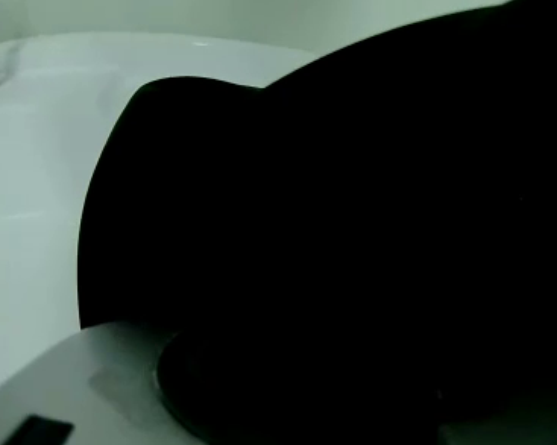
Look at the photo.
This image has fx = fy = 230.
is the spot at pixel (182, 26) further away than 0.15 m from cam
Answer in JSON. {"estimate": true}
